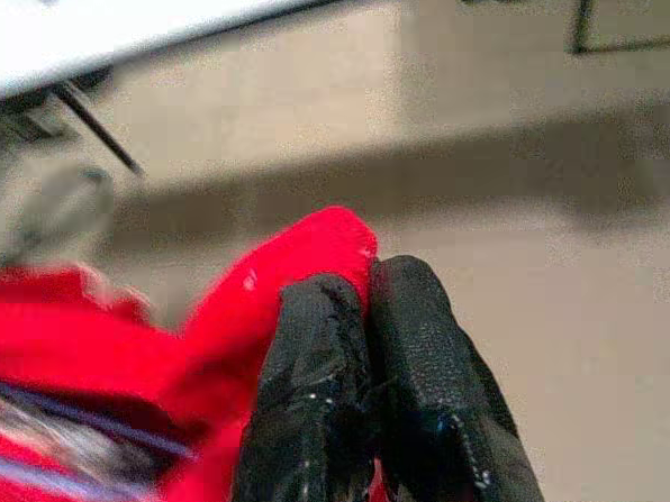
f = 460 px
How far away from the viewer does the point at x=407, y=354 sit?
a) 0.06m b) 0.03m c) 0.04m d) 0.02m
Answer:
a
How far away does the point at x=628, y=264 sit from the point where this was shot?
a) 0.85m b) 0.59m
Answer:
a
So which is further, the point at x=539, y=203 or the point at x=60, y=7?
a) the point at x=60, y=7 b) the point at x=539, y=203
Answer:
b
